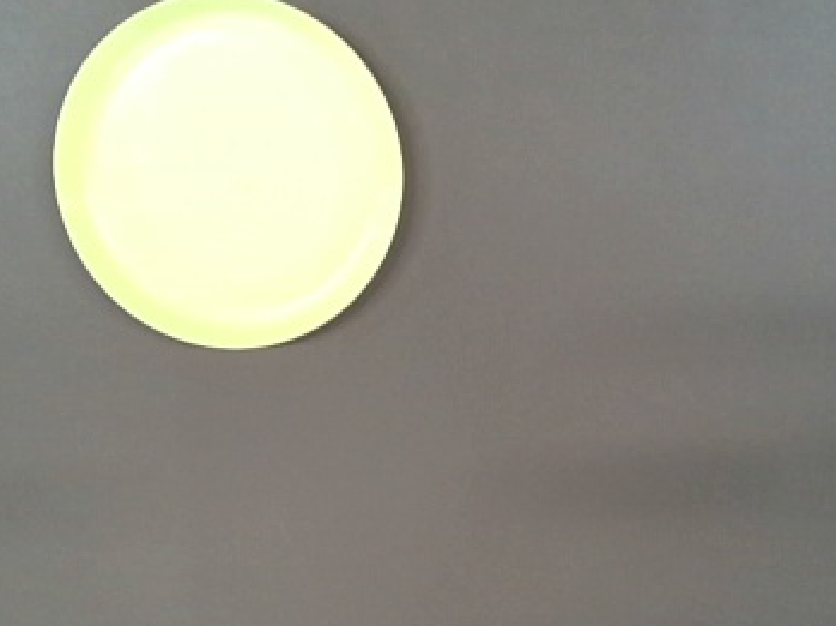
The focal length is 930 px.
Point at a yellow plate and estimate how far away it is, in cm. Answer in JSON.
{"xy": [228, 147], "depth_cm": 49.8}
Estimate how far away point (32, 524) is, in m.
0.561
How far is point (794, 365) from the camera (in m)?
0.530
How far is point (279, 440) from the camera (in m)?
0.545
